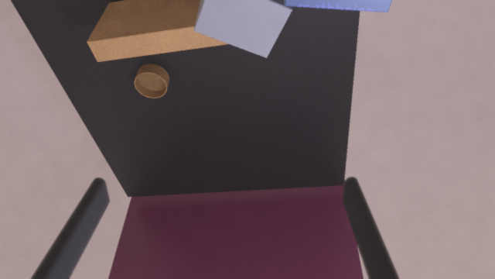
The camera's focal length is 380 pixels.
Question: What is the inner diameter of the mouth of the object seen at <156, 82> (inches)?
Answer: 2.0

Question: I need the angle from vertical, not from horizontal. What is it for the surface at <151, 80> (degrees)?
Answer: 90

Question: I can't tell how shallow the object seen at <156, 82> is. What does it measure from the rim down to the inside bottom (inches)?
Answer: 0.7

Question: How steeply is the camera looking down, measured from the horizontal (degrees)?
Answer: 44

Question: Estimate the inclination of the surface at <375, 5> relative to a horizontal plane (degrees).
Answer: 0

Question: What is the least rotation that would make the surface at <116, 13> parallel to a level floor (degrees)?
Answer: 90

